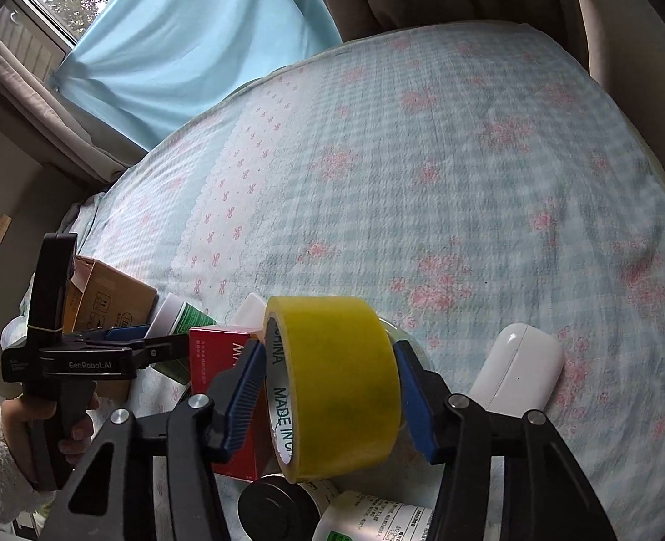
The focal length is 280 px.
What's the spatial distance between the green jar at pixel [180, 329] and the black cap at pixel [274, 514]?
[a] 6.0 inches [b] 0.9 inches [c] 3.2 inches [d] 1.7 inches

[a] 6.0 inches

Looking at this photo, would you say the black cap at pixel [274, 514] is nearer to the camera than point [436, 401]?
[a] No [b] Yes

[a] No

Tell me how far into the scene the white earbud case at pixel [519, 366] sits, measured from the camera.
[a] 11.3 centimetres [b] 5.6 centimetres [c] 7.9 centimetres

[a] 11.3 centimetres

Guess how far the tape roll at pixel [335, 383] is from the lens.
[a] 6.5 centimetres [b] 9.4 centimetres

[b] 9.4 centimetres

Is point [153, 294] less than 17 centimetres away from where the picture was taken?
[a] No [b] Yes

[a] No

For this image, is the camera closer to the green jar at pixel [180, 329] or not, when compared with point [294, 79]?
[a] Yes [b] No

[a] Yes

